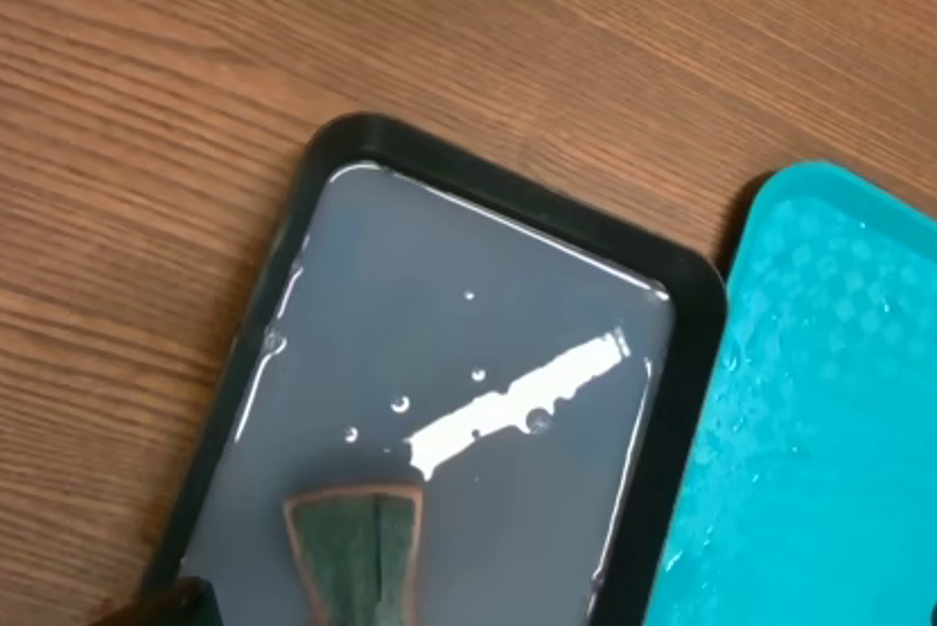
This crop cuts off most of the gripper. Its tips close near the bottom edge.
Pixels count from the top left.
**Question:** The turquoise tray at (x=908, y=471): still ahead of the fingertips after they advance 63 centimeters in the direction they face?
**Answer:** No.

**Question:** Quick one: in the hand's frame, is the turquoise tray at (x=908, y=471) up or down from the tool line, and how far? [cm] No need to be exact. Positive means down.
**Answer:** +16

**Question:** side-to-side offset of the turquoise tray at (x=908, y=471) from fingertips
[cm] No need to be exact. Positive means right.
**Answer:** +18

